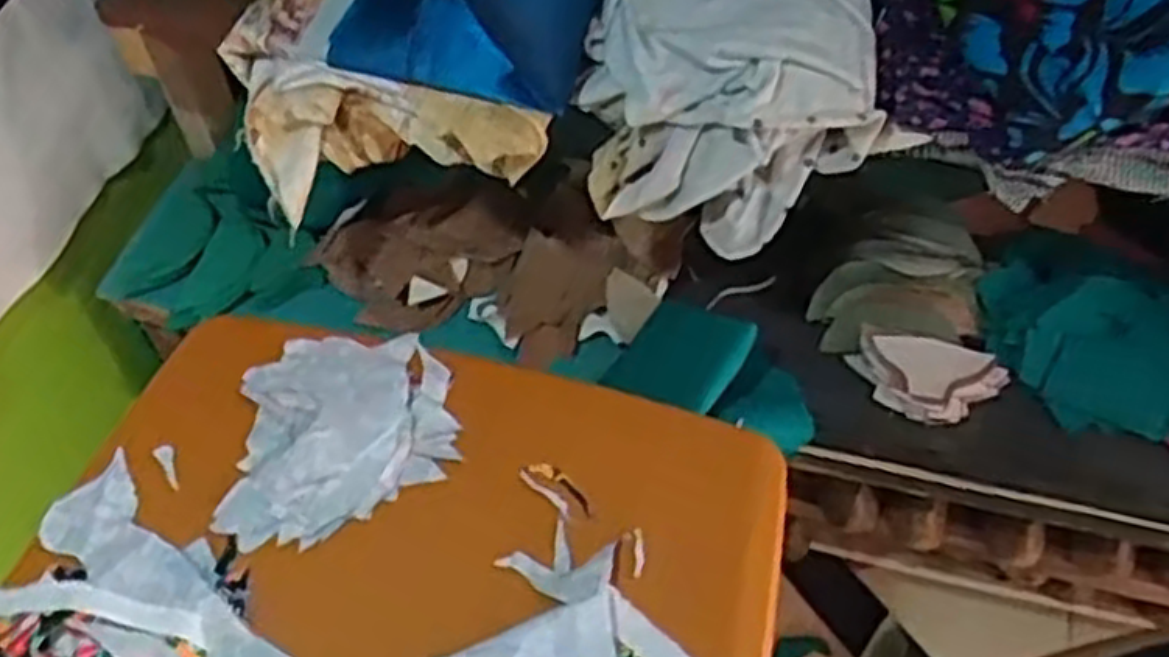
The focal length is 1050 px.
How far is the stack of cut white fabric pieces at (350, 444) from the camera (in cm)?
74.3
